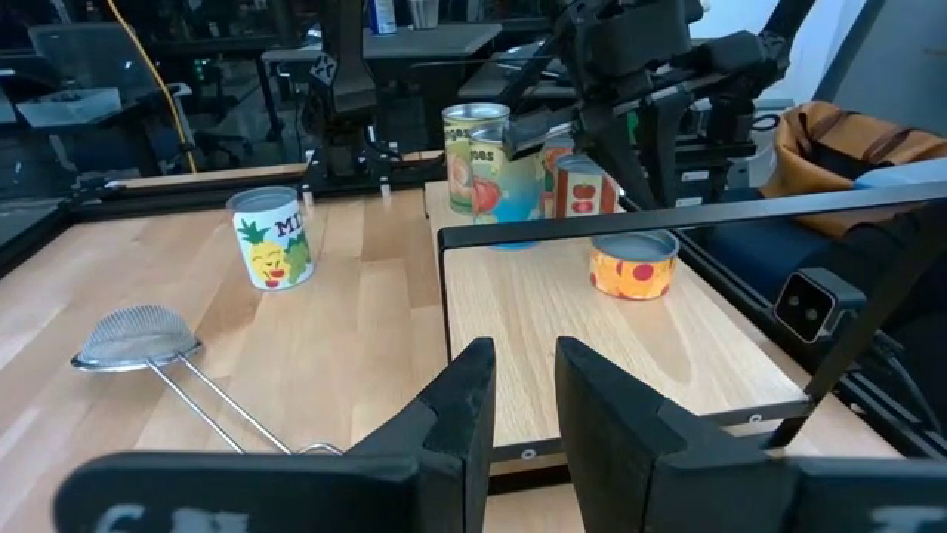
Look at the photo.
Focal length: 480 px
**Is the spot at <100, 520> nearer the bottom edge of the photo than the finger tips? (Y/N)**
Y

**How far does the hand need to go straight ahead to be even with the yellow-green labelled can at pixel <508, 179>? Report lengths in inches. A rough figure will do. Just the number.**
12

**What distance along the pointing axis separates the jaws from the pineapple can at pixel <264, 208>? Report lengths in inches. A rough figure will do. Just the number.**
13

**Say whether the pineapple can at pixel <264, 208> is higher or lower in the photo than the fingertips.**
higher

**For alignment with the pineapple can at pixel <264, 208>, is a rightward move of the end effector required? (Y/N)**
N

